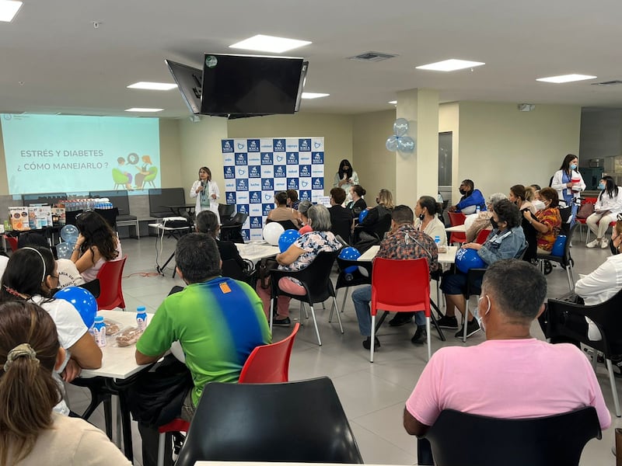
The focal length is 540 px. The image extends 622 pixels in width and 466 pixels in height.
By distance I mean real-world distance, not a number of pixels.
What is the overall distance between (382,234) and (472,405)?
5.99m

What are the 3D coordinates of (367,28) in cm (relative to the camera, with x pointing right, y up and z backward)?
(52, 187, -491)

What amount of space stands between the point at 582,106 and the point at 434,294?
9644 millimetres

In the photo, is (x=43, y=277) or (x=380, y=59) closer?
(x=43, y=277)

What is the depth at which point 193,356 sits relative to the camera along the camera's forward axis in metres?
2.40

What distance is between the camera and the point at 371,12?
4359 millimetres

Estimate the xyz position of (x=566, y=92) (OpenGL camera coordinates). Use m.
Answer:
(4.86, 2.69, -10.22)

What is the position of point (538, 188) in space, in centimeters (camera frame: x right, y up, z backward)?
(424, 83, -1002)

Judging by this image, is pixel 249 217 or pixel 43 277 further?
pixel 249 217

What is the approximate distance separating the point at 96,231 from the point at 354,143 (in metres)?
10.5

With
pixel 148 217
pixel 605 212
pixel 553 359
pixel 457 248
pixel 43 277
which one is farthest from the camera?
pixel 148 217

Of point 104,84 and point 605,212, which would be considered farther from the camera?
point 605,212

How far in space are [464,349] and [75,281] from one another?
3.13 metres

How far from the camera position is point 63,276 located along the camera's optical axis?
3.88 metres

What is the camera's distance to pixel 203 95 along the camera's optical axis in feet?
18.7

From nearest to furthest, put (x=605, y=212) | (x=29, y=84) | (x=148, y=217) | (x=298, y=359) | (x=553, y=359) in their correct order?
(x=553, y=359), (x=298, y=359), (x=29, y=84), (x=605, y=212), (x=148, y=217)

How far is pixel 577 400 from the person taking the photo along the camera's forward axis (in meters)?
1.70

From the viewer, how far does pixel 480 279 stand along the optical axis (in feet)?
15.3

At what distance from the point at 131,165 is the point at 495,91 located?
8.53m

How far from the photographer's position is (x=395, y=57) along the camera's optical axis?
20.7ft

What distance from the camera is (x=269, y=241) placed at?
6.63 meters

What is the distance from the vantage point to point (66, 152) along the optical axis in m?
12.2

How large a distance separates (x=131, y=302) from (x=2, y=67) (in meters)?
3.16
